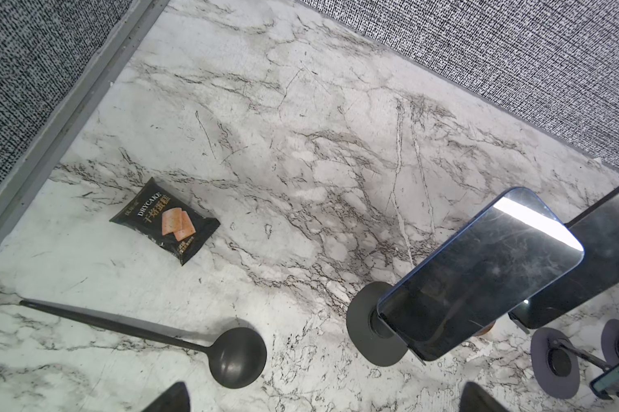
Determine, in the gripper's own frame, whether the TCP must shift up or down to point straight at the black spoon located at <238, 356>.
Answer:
down
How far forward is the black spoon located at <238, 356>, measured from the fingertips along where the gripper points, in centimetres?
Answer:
10.8 cm
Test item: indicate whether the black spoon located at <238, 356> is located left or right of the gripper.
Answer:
left
